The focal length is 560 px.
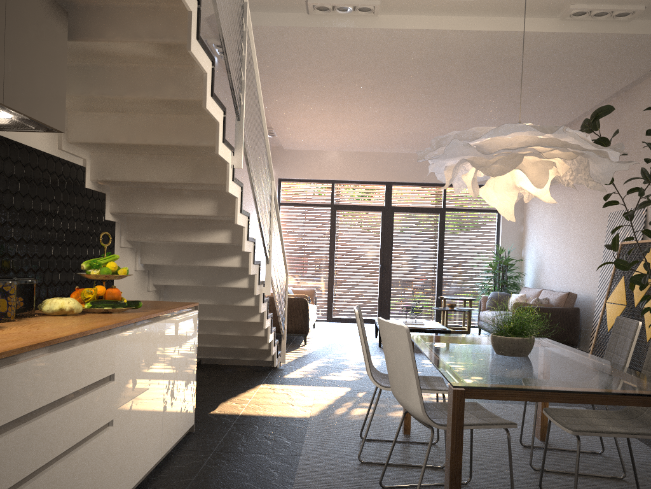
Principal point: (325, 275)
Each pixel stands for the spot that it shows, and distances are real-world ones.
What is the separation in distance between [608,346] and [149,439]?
285 centimetres

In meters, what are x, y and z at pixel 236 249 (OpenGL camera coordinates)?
(-0.68, 0.20, -4.32)

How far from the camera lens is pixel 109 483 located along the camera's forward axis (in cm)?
247

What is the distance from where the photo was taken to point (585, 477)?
326cm

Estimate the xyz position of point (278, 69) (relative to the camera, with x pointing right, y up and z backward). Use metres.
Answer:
(-0.55, 2.39, -6.55)

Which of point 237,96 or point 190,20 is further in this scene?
point 237,96

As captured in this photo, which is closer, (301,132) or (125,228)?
(125,228)

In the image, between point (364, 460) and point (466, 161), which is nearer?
point (466, 161)

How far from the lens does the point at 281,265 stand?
5.76m

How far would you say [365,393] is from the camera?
5206 mm

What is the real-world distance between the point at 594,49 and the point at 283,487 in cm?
518

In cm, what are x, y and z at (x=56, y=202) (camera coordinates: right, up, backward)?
(-147, 40, -308)

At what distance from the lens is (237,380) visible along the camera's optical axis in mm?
5583

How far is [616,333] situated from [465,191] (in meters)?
8.29

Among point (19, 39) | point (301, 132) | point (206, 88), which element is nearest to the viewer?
point (19, 39)

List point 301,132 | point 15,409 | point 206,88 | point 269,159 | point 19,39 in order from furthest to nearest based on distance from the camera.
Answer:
1. point 301,132
2. point 269,159
3. point 206,88
4. point 19,39
5. point 15,409

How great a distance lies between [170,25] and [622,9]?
169 inches

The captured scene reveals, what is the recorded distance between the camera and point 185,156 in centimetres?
343

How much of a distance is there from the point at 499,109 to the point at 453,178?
5343mm

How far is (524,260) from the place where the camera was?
441 inches

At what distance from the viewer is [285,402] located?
4.79m

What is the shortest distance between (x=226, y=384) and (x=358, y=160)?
23.3 ft

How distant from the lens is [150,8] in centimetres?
254
